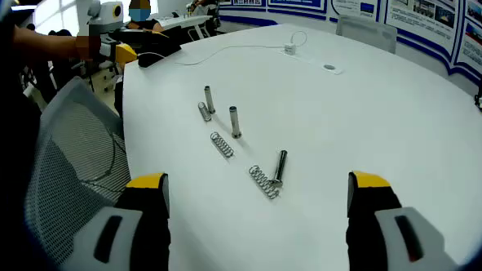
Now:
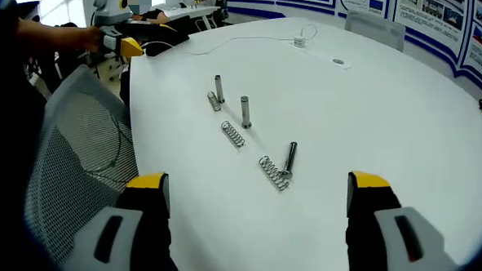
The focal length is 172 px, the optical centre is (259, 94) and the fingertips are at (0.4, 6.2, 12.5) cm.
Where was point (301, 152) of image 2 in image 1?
[292, 159]
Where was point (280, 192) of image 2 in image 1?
[270, 200]
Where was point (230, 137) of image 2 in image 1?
[219, 148]
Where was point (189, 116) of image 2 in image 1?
[180, 126]
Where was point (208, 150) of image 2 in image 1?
[199, 160]
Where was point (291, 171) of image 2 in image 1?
[281, 179]
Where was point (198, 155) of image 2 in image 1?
[190, 165]
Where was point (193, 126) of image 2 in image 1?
[184, 136]
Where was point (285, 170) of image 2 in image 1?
[275, 178]
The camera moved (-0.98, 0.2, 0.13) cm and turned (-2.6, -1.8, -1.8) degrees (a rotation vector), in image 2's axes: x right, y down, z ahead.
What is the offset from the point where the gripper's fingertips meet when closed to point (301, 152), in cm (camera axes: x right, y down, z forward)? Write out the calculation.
Same point in image 1: (292, 159)
Lens distortion: small
Corrected for the turn = (292, 159) rotated by (2.6, 1.8, 1.8) degrees = (295, 152)
Disparity in x = 295 - 301 = -6 px, too small to triangulate
Depth ~ 24.1 cm
Right of the camera ~ 6.4 cm
Down from the camera ~ 8.6 cm
Offset = (right, down, depth) - fingertips = (6.4, 8.6, 24.1) - (0.4, 6.2, 12.5) = (6.0, 2.4, 11.6) cm
Would closing now pinch that exact spot? no
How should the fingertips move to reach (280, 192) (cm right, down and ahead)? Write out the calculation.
Same point in image 1: (270, 200)
Lens distortion: too large to triangulate
Depth ~ 19.0 cm
Right of the camera ~ 2.6 cm
Down from the camera ~ 12.3 cm
Offset = (right, down, depth) - fingertips = (2.6, 12.3, 19.0) - (0.4, 6.2, 12.5) = (2.2, 6.1, 6.5) cm
Would closing now pinch that exact spot? no
